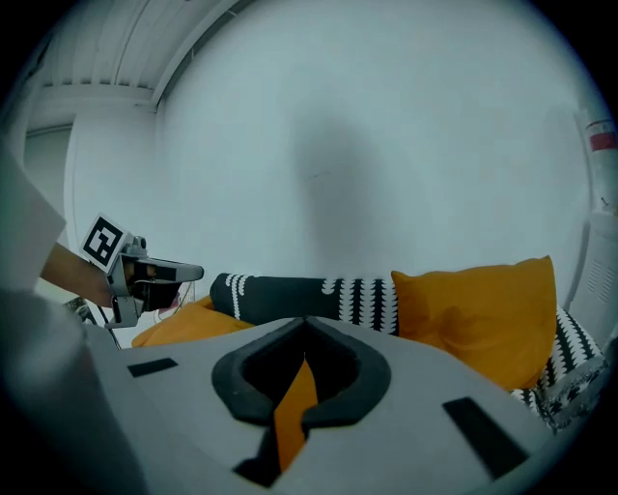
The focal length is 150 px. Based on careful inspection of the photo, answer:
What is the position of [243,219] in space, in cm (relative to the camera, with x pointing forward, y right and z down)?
(68.2, -30.1, -11.4)

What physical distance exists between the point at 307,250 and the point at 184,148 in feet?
4.077

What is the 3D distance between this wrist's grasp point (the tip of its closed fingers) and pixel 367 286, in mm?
406

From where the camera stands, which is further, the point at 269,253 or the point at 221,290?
the point at 221,290

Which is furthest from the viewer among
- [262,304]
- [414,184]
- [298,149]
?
[262,304]

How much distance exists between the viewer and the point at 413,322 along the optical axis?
0.853 feet

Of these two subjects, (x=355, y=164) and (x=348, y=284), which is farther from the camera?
(x=348, y=284)

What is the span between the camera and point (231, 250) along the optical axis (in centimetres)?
78.3

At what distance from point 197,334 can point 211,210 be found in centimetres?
67.4

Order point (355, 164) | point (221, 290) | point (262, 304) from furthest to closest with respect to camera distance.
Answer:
point (221, 290) → point (262, 304) → point (355, 164)

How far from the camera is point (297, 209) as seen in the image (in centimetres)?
53.7

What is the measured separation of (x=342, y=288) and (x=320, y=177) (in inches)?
15.13

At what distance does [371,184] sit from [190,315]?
0.952 meters

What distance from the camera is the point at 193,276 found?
210 millimetres

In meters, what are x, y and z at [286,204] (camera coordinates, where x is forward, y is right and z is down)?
(0.556, -0.074, -0.151)

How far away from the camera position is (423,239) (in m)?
0.370

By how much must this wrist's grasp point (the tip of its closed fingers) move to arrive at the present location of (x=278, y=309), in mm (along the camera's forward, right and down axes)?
(485, -107, 234)

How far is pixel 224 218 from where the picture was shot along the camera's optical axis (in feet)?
2.456

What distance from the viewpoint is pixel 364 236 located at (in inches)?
17.81

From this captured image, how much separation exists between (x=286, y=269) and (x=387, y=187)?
0.495 metres

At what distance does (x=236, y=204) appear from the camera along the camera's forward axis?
0.684m

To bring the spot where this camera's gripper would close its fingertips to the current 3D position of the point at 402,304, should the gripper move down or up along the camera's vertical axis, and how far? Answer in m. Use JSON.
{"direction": "down", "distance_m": 0.093}

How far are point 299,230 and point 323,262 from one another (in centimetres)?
15.0

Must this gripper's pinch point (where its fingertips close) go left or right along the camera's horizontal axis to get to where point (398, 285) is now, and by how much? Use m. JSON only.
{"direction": "right", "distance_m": 0.234}

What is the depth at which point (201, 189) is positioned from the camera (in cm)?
79.7

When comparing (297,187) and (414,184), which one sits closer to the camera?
(414,184)

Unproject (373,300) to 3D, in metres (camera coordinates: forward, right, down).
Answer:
(0.416, 0.212, 0.178)
